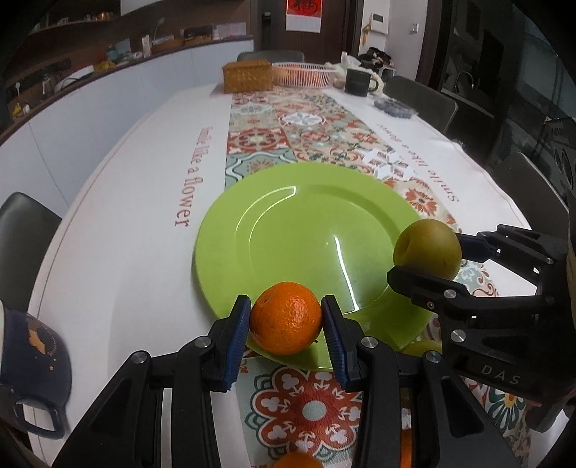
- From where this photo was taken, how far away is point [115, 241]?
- Its depth is about 7.8 in.
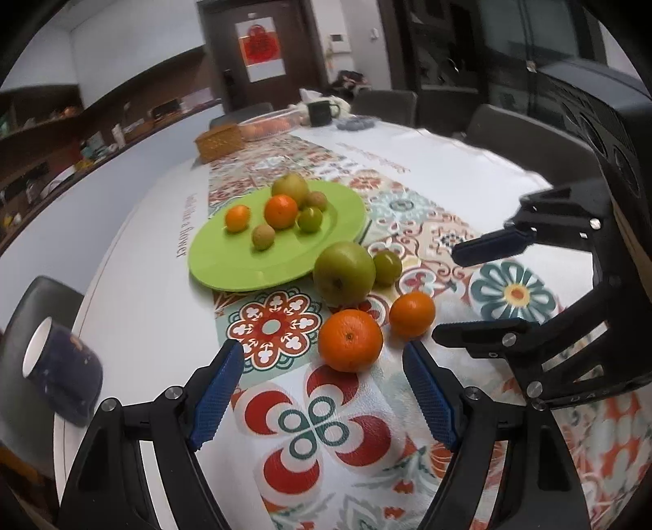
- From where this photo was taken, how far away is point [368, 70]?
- Its depth is about 61.7 in.
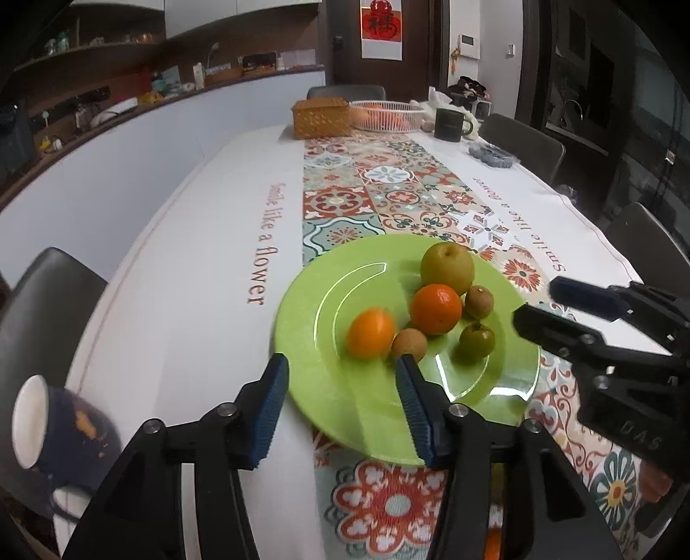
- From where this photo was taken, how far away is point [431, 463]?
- Its depth is about 2.5 in.
